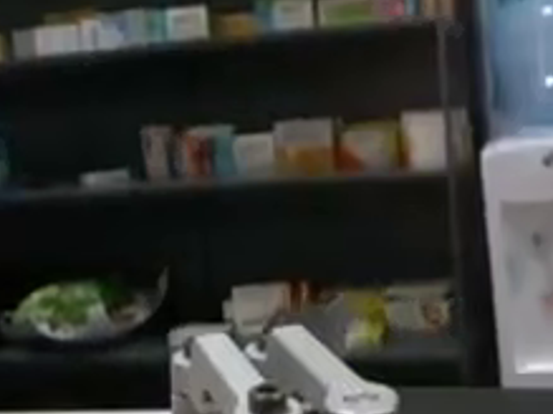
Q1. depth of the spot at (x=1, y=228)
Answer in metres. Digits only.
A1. 2.427

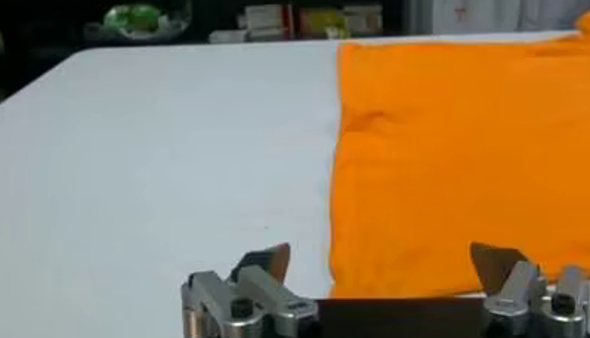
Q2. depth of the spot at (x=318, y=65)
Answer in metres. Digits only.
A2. 0.594

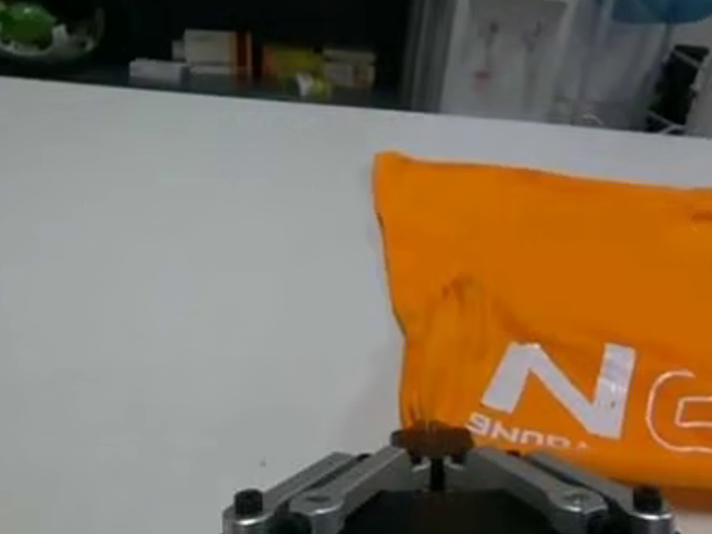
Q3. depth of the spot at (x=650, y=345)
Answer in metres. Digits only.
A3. 0.304

